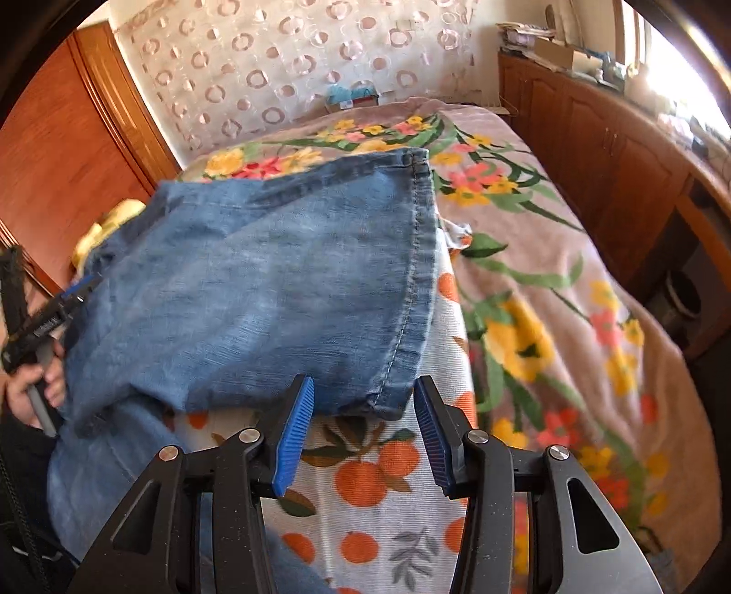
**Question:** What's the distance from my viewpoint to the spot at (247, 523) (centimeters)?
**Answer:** Roughly 4.4 centimeters from the viewpoint.

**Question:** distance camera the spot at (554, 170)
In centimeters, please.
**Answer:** It's 109.5 centimeters away.

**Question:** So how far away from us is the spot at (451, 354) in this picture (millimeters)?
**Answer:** The camera is 182 millimeters from the spot at (451, 354).

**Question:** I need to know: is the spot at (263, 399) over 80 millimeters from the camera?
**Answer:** Yep.

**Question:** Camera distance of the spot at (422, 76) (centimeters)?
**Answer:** I'd say 130.8 centimeters.

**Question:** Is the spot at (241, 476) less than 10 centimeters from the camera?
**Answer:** Yep.

